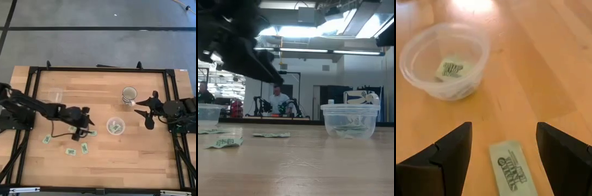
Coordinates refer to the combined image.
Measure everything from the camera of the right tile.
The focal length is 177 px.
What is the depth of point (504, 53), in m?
0.272
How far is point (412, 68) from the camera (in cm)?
21.2
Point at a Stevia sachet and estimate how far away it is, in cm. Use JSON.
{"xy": [510, 170], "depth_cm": 18.1}
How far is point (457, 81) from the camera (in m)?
0.183
